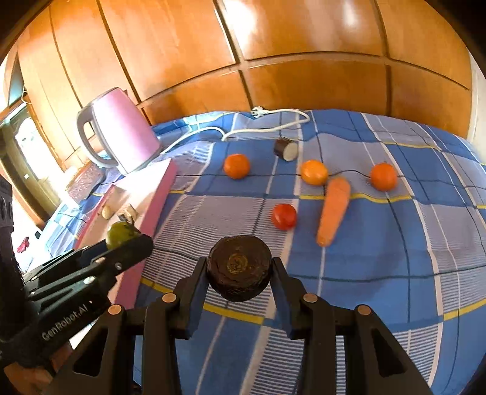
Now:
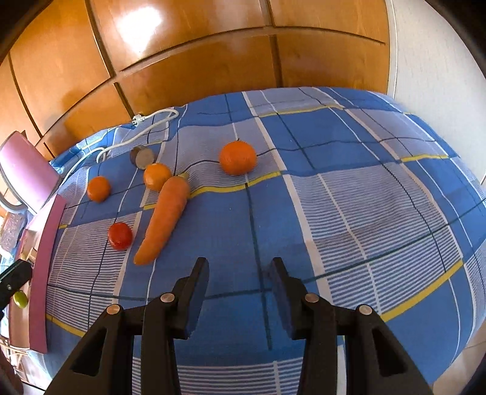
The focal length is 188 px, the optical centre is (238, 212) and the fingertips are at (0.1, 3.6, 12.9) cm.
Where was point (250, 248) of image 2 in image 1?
[401, 248]
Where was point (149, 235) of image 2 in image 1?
[328, 222]
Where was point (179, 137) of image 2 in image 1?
[321, 142]
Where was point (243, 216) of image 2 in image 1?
[392, 224]
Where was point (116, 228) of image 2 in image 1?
[286, 209]
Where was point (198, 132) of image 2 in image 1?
[336, 142]
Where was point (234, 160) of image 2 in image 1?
[384, 178]
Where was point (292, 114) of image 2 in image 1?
[407, 147]
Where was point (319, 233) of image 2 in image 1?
[434, 247]
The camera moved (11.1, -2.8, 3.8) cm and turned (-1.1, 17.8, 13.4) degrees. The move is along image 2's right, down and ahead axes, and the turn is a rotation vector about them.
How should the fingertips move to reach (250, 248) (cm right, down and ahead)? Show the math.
Same point in image 1: (401, 248)
Lens distortion: too large to triangulate
Depth ≈ 14.3 cm
Right of the camera = (x − centre x) × depth / focal length = (250 − 238) × 14.3 / 188 = 0.9 cm
Down from the camera = (y − centre y) × depth / focal length = (248 − 212) × 14.3 / 188 = 2.7 cm
From the fingertips = (right, down, depth) − fingertips = (0.9, 2.7, 14.3) − (0.1, 3.6, 12.9) = (0.8, -0.9, 1.4) cm
Between the fingers? no
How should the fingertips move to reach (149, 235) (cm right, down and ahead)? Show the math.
Same point in image 1: (328, 222)
Lens distortion: too large to triangulate
Depth ≈ 15.1 cm
Right of the camera ≈ -7.9 cm
Down from the camera ≈ 2.1 cm
From the fingertips = (right, down, depth) − fingertips = (-7.9, 2.1, 15.1) − (0.1, 3.6, 12.9) = (-8.0, -1.5, 2.2) cm
Between the fingers? no
